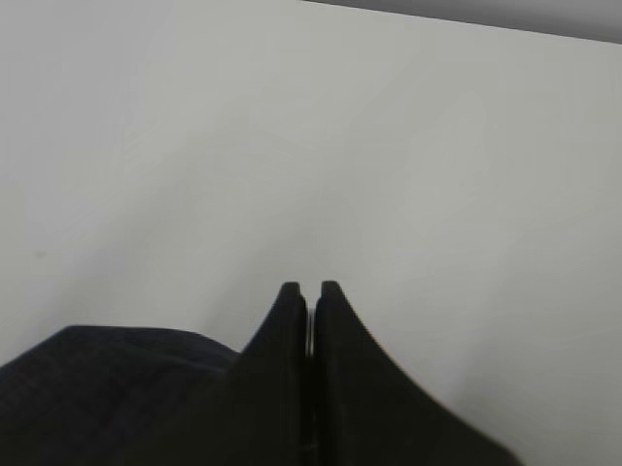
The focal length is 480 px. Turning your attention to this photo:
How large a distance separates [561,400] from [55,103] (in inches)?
19.25

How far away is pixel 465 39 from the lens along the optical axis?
1.288ft

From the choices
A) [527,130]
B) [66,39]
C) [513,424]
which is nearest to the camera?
[513,424]

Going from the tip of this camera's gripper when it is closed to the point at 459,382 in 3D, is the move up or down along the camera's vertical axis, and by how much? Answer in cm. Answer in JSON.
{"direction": "down", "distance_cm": 6.5}

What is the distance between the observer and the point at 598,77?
1.123ft

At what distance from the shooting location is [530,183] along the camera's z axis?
31.2cm

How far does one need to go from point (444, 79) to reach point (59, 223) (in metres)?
0.328

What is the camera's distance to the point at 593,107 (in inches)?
12.99

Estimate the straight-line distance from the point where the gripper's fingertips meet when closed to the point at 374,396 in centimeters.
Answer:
5.0

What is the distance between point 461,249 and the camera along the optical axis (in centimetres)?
29.9

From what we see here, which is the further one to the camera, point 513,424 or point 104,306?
point 104,306

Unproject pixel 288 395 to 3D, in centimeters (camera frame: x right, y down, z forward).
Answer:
(-0.4, 2.7, 7.3)

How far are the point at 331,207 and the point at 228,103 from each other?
0.150 meters

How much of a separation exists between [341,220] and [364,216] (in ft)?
0.054

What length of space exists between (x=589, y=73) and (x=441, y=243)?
17.3 centimetres

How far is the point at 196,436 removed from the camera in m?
0.062

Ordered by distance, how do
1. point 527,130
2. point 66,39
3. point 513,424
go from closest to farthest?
point 513,424, point 527,130, point 66,39

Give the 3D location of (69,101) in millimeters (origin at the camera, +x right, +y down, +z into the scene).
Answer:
(-239, -112, 471)

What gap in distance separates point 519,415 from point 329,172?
196 mm

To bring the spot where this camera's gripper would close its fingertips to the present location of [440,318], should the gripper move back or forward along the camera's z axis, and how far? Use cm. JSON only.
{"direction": "forward", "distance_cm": 15.8}

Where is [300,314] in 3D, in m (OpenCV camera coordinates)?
(-0.003, 0.021, 0.101)

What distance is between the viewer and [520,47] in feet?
1.227

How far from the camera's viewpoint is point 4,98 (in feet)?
1.640

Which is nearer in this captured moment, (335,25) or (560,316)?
(560,316)

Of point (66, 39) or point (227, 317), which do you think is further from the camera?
point (66, 39)

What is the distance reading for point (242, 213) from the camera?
35.3 cm

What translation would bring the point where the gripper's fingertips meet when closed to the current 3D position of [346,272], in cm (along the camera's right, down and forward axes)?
(2.3, 1.1, 18.7)
